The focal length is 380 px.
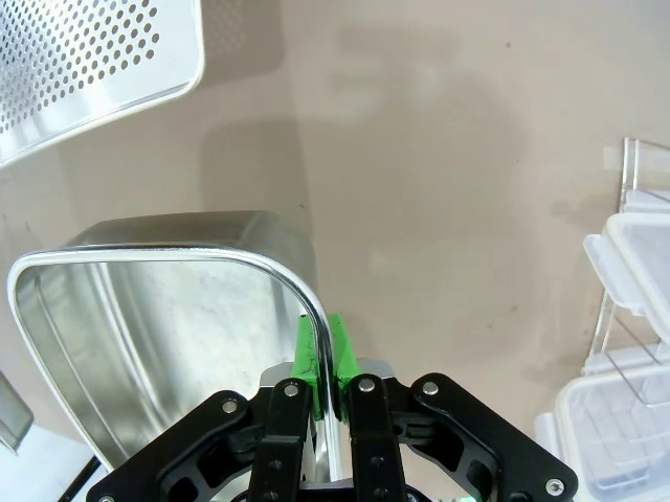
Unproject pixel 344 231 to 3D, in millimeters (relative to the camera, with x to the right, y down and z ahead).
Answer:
(8, -21, 297)

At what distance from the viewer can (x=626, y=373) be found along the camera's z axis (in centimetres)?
27.2

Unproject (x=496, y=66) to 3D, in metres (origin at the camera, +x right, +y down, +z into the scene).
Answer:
(0.115, -0.136, 0.229)

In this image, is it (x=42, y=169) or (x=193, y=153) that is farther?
(x=42, y=169)

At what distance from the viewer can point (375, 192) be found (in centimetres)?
28.1

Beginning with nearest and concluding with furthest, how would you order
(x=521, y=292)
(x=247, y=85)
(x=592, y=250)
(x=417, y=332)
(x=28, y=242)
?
(x=592, y=250), (x=247, y=85), (x=521, y=292), (x=417, y=332), (x=28, y=242)

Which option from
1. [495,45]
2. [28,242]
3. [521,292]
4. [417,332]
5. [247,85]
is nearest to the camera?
[495,45]

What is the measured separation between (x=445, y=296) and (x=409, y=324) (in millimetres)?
40

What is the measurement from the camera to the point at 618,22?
0.191m

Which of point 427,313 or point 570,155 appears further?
point 427,313

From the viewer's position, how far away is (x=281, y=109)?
268 mm

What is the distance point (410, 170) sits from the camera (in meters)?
0.270

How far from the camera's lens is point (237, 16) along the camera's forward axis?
243mm

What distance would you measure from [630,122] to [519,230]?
13.4 cm

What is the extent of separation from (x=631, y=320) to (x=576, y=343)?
63 mm

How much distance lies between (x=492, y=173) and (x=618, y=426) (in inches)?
9.82

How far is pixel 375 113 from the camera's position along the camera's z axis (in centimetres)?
25.8

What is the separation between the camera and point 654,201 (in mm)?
231

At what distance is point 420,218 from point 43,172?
39.5 centimetres

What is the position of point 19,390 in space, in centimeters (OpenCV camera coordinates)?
(-62.4, 26.3, 52.9)

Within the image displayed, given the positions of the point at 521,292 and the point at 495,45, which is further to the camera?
the point at 521,292

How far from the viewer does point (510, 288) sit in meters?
0.292

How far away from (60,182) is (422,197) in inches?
14.30
